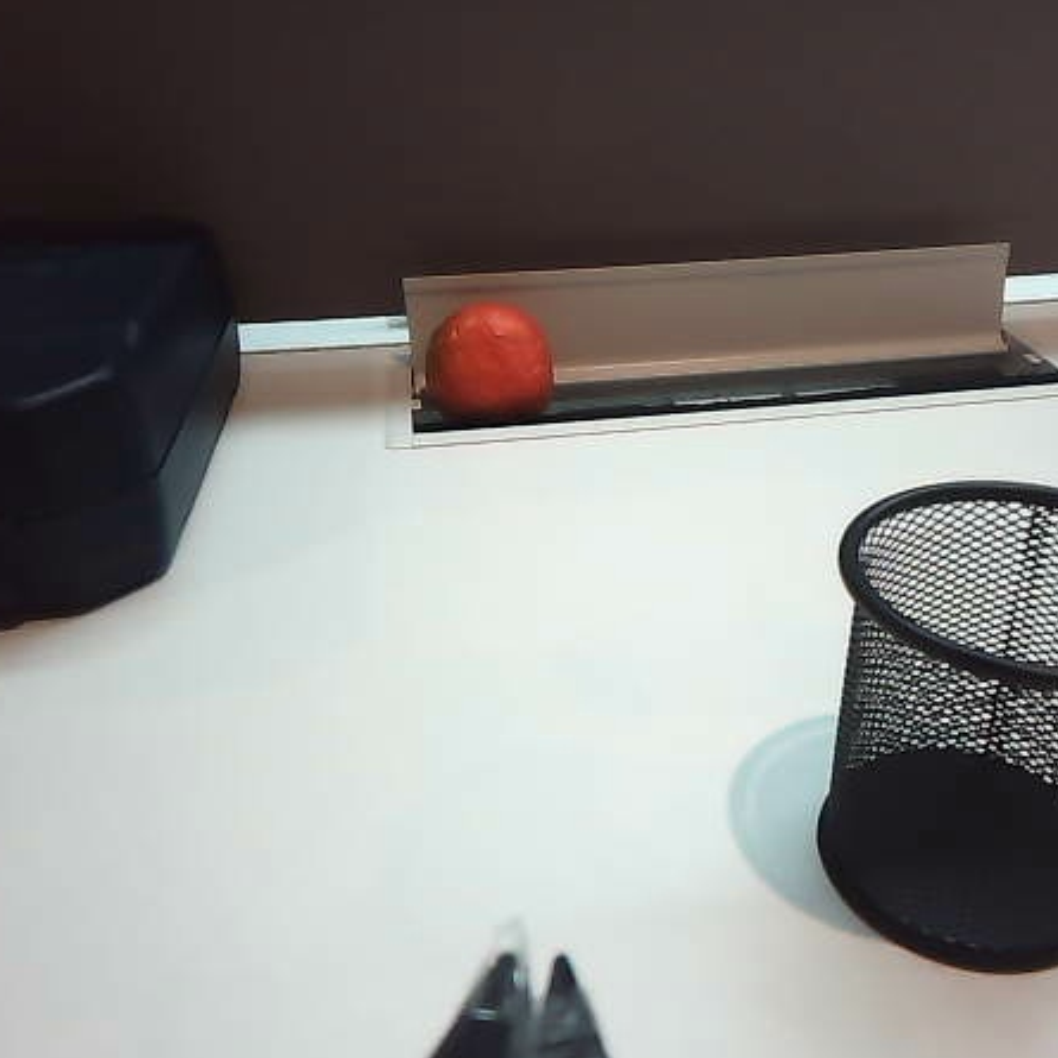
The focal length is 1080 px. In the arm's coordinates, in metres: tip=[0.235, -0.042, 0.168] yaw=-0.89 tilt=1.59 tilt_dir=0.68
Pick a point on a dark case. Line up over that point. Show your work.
Dark case: pixel (20, 412)
Going straight down, the gripper lands: below the picture
Gap right in the picture ≈ -0.211 m
Gap up in the picture ≈ 0.294 m
Picture right, in the arm's axes = (cos(yaw), sin(yaw)) = (cos(-0.89), sin(-0.89)) = (0.629, -0.777)
Picture up, in the arm's axes = (-sin(yaw), cos(yaw)) = (0.777, 0.629)
Move = gap right × picture right + gap up × picture up = -0.211 × (0.629, -0.777) + 0.294 × (0.777, 0.629) = (0.096, 0.349) m
Goal = tip + move = (0.235, -0.042) + (0.096, 0.349) = (0.331, 0.307) m
Length of the move = √(0.096² + 0.349²) = 0.362 m
Already lined up (within 0.02 m)? 0.362 ≥ 0.02, so no
